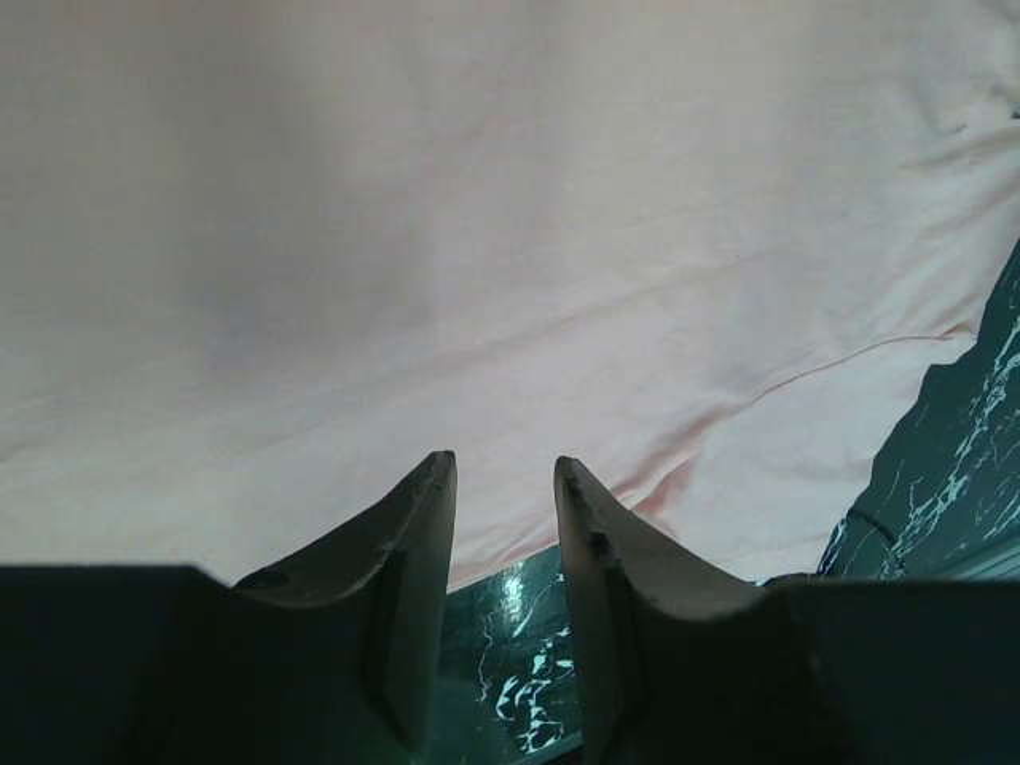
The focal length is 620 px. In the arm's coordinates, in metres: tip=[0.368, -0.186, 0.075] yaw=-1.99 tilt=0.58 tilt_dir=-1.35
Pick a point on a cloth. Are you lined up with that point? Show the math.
Cloth: at (663, 243)
Where the gripper would land: (415, 361)
Offset right in the picture ≈ 0.092 m
Offset up in the picture ≈ 0.027 m
Picture right, in the arm's axes = (cos(yaw), sin(yaw)) = (cos(-1.99), sin(-1.99)) = (-0.407, -0.913)
Picture up, in the arm's axes = (-sin(yaw), cos(yaw)) = (0.913, -0.407)
Move = offset right · picture right + offset up · picture up = 0.092 · (-0.407, -0.913) + 0.027 · (0.913, -0.407) = (-0.013, -0.095) m
New position = tip + move = (0.368, -0.186) + (-0.013, -0.095) = (0.355, -0.281) m
Distance to move = √((-0.013)² + (-0.095)²) = 0.096 m
Lined up (within 0.02 m)? 0.096 ≥ 0.02, so no
